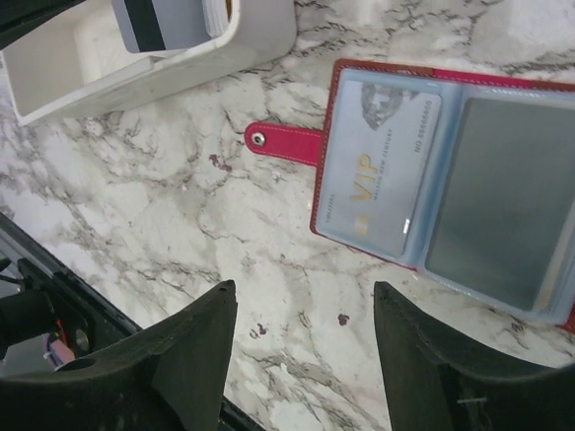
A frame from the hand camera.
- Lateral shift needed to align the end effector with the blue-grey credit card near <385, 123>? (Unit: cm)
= right: 4.0
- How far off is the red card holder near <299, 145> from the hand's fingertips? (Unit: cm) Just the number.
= 12.1
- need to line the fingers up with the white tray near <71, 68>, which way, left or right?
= left
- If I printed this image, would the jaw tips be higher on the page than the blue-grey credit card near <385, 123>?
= no
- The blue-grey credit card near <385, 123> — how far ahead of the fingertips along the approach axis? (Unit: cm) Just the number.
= 9.2
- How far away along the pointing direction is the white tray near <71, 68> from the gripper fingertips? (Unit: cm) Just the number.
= 27.1
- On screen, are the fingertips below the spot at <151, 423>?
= no
